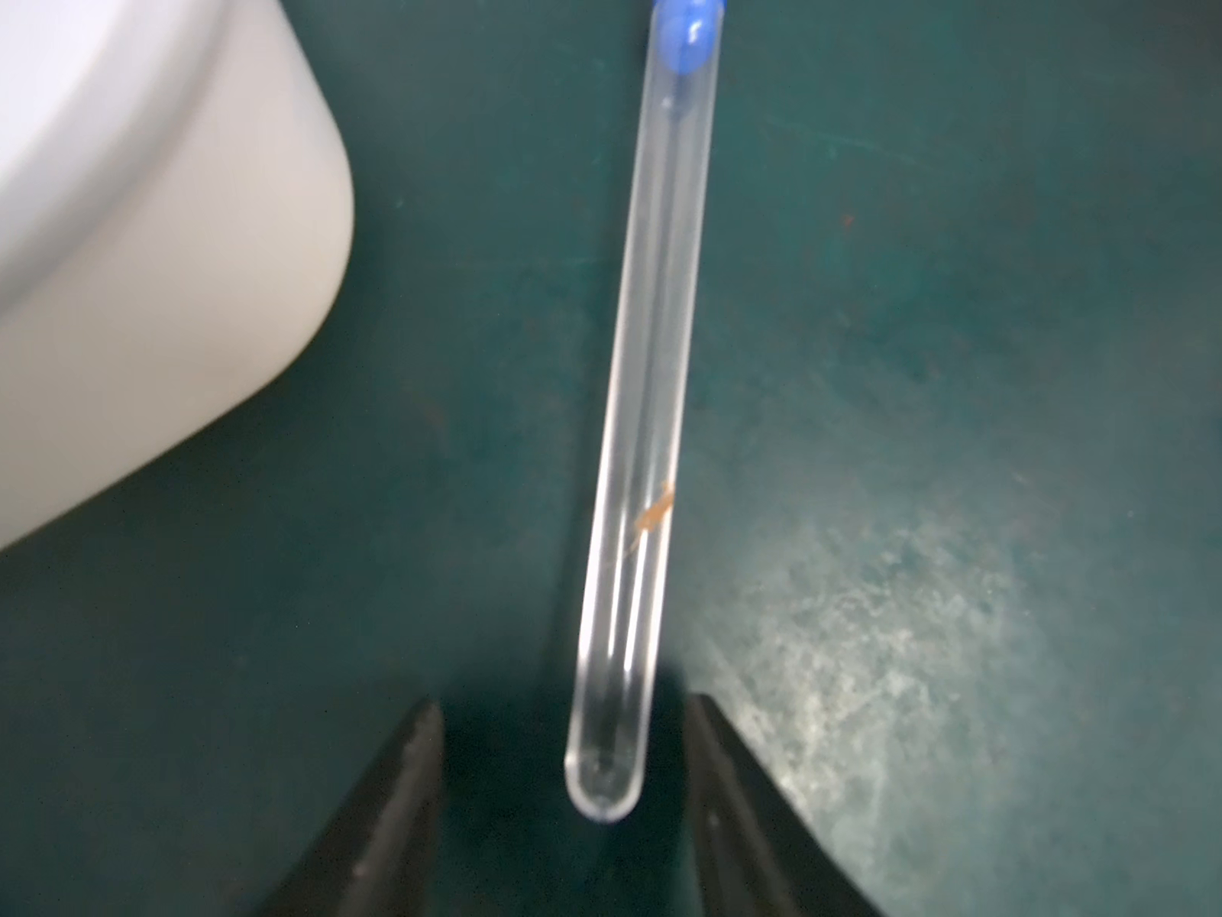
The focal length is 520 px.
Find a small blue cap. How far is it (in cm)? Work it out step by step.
Location: (696, 40)
Opposite edges: (653, 37), (717, 37)
Span in the image = 717 - 653 = 64 px
True span ≈ 1.4 cm
Depth = focal length · true span / span in the image = 520 · 1.4 / 64 = 11.4 cm
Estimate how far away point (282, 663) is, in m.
0.101
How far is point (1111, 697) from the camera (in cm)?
9.7
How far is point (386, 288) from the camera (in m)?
0.112
